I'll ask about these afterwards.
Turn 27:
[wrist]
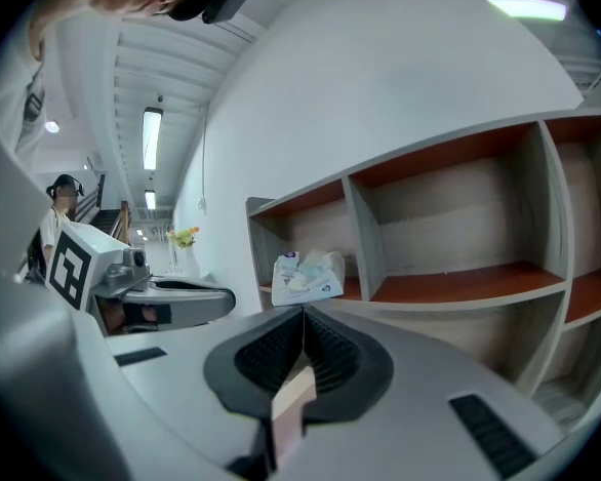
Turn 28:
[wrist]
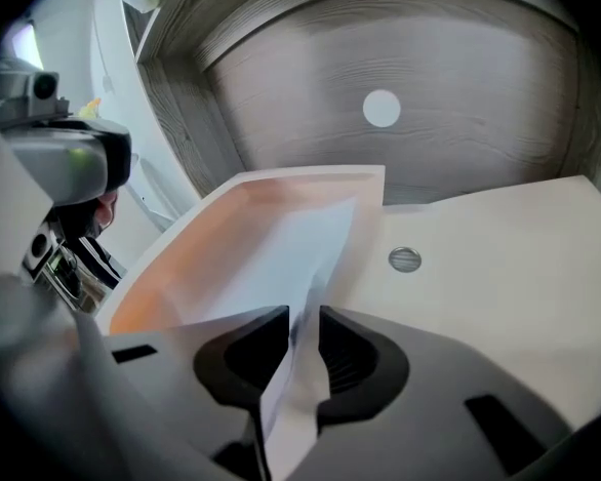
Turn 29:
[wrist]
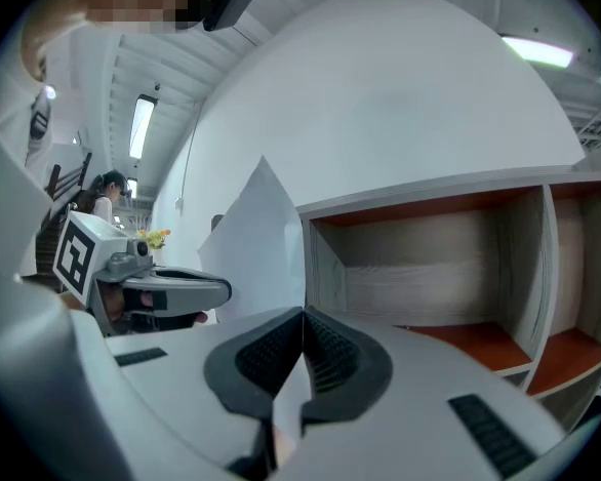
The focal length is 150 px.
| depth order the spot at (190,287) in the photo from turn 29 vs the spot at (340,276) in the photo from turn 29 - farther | spot at (340,276) in the photo from turn 29 |
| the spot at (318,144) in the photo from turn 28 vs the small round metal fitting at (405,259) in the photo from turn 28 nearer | small round metal fitting at (405,259) in the photo from turn 28 |
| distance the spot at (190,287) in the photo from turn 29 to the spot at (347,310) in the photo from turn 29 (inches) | 11 |
